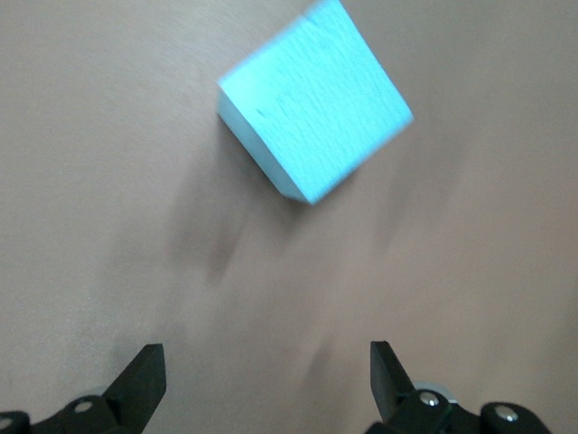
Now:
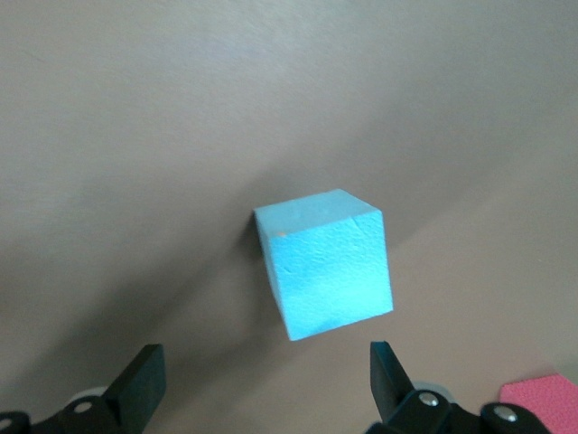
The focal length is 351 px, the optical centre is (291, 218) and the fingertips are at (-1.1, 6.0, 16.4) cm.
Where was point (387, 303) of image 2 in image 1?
[403, 112]
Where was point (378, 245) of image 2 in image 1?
[357, 42]
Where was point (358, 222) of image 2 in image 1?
[316, 23]
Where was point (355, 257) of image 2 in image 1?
[334, 66]
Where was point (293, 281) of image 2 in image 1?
[275, 123]
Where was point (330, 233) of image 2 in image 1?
[288, 47]
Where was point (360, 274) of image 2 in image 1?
[353, 86]
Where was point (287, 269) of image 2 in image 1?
[260, 111]
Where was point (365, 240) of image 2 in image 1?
[336, 43]
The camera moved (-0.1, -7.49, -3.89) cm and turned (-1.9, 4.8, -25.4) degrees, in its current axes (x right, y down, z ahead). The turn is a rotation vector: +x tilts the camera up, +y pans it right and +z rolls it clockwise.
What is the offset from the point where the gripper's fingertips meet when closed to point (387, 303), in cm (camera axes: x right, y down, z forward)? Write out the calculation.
Same point in image 1: (403, 112)
Lens distortion: small
With the camera's turn undone = (403, 112) rotated by (1.9, -4.8, 25.4) degrees = (409, 154)
Parallax in y = 154 - 303 = -149 px
Pixels from centre = 154 - 218 = -64 px
Depth = (focal length × move down - pixels from centre × move ahead) / parallax = (351 × (-7.49) - (-64) × (-3.89)) / (-149) = (-2628.99 - 248.96) / (-149) = -2877.95 / (-149) = 19.3 cm
Right of the camera = (x - centre x) × depth / focal length = (387 - 291) × 19.3 / 351 = 5.3 cm
Down from the camera = (y - centre y) × depth / focal length = (303 - 218) × 19.3 / 351 = 4.7 cm
Offset = (right, down, depth) - fingertips = (5.3, 4.7, 19.3) - (-1.1, 6.0, 16.4) = (6.4, -1.3, 2.9) cm
Would closing now pinch that exact spot? no
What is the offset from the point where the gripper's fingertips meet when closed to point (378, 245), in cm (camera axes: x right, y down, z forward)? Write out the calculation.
Same point in image 1: (357, 42)
Lens distortion: small
With the camera's turn undone = (357, 42) rotated by (1.9, -4.8, 25.4) degrees = (400, 70)
Parallax in y = 70 - 245 = -175 px
Pixels from centre = 70 - 218 = -148 px
Depth = (focal length × move down - pixels from centre × move ahead) / parallax = (351 × (-7.49) - (-148) × (-3.89)) / (-175) = (-2628.99 - 575.72) / (-175) = -3204.71 / (-175) = 18.3 cm
Right of the camera = (x - centre x) × depth / focal length = (378 - 291) × 18.3 / 351 = 4.5 cm
Down from the camera = (y - centre y) × depth / focal length = (245 - 218) × 18.3 / 351 = 1.4 cm
Offset = (right, down, depth) - fingertips = (4.5, 1.4, 18.3) - (-1.1, 6.0, 16.4) = (5.6, -4.6, 1.9) cm
Would closing now pinch that exact spot? no
